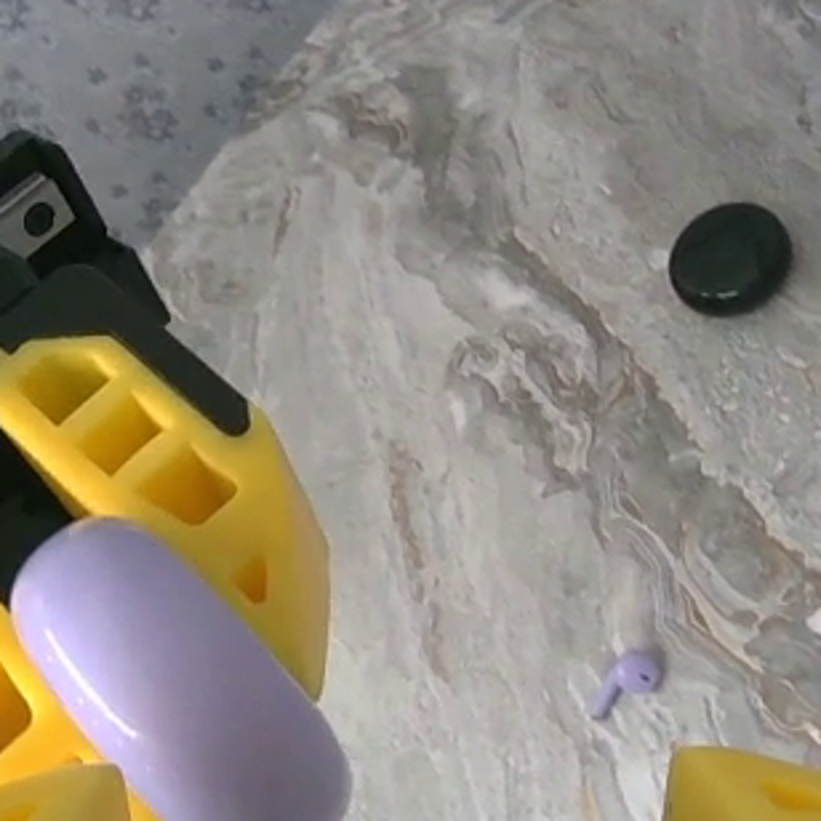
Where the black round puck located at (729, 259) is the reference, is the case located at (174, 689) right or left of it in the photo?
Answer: Left.
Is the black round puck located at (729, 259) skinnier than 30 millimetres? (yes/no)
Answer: No.
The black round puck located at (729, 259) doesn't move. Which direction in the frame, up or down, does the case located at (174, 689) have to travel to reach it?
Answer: Up.
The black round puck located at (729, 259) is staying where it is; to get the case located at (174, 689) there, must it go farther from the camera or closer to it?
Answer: Farther.
